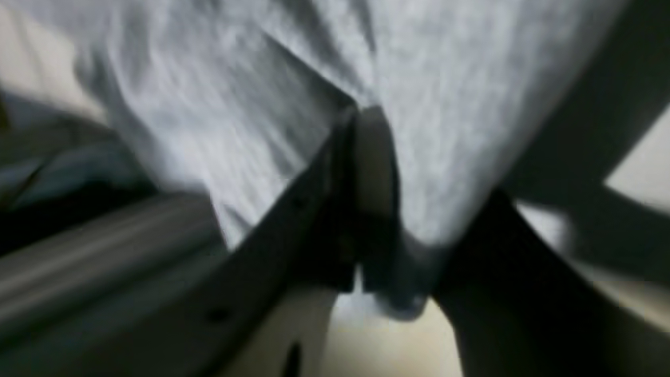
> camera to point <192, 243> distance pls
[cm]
Looks like 26.4 centimeters.
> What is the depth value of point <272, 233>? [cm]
That's 7.9 centimeters.
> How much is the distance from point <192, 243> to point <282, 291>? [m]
approx 0.210 meters
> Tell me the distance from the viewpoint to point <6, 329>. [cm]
Its depth is about 21.9 centimeters.
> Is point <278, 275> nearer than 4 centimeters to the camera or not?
no
